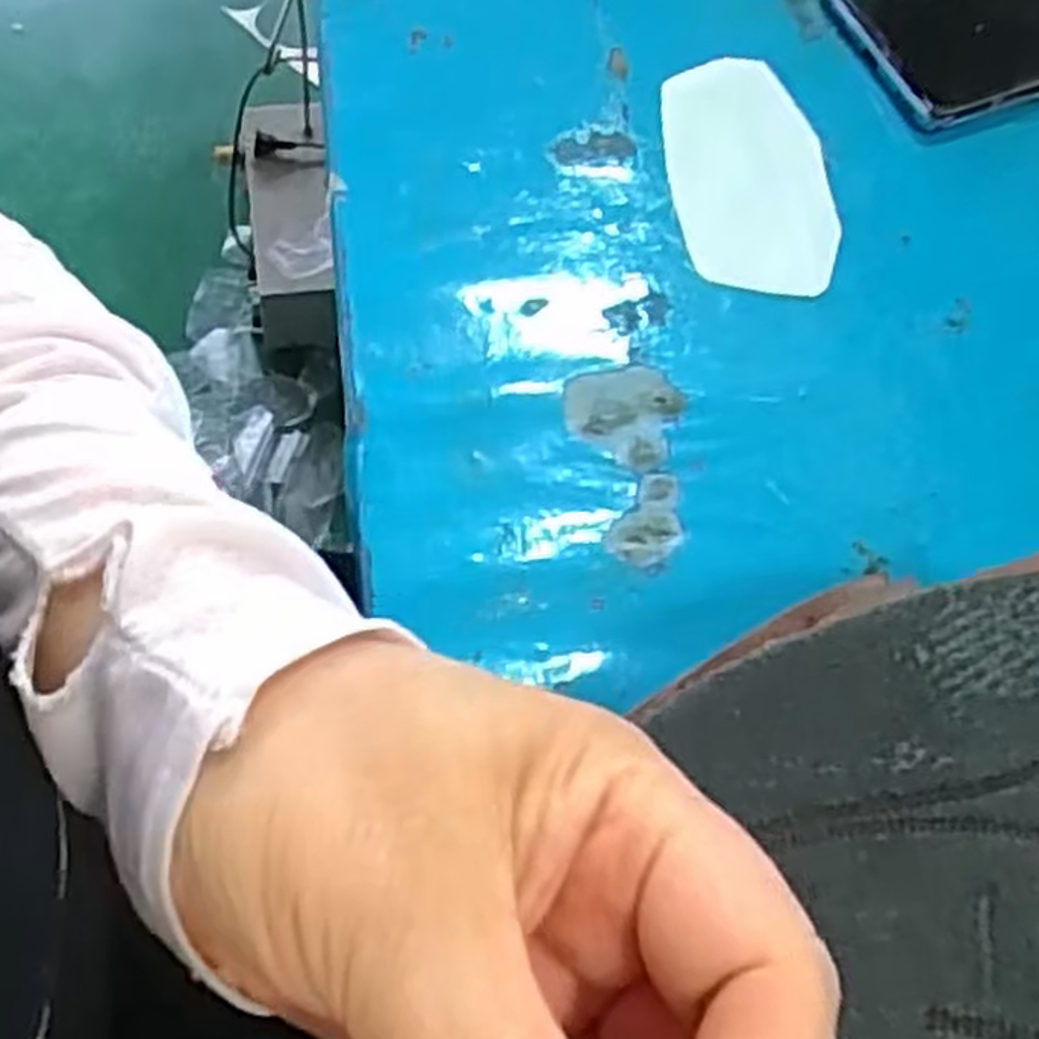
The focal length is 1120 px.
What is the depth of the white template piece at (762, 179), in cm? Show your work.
Endpoints: (717, 58), (778, 296)
Real size ≈ 8.4 cm
Size in pixels = √((778 − 717)² + (296 − 58)²) = 246 px
Depth = focal length × real size / size in pixels = 1120 × 8.4 / 246 = 38.2 cm
